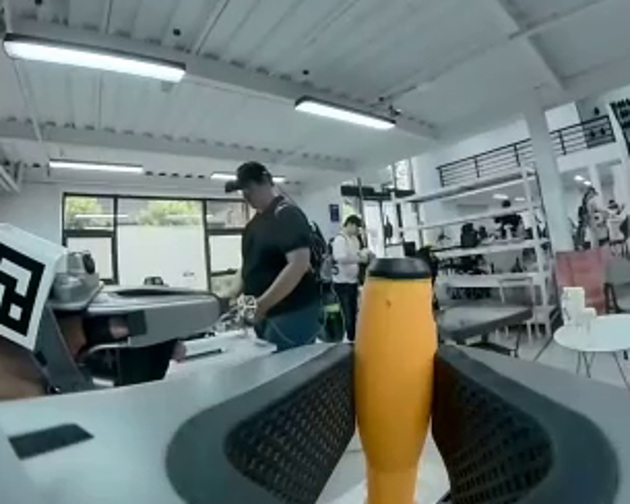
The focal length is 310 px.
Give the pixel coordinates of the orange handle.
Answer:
[397, 389]

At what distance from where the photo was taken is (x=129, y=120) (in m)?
3.529

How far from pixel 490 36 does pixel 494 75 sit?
2.587ft

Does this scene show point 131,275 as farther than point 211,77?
Yes

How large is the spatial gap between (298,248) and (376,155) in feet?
13.373

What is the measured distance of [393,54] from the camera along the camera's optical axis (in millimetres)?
2436

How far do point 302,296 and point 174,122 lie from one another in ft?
10.212

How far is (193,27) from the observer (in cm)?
202.6

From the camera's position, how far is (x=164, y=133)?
4042 millimetres

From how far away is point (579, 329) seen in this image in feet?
3.874

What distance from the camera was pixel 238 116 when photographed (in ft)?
12.136

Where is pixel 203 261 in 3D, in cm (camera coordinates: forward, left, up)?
(671.6, 233.4, -22.4)

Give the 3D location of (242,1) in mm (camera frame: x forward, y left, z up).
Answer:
(1769, 586, 1664)

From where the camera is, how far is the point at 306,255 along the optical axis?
182.4 cm

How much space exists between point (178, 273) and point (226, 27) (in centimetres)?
523.8

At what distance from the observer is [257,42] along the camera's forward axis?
2259 mm

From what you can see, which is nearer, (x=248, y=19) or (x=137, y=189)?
(x=248, y=19)

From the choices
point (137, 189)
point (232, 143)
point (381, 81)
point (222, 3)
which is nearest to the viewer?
point (222, 3)
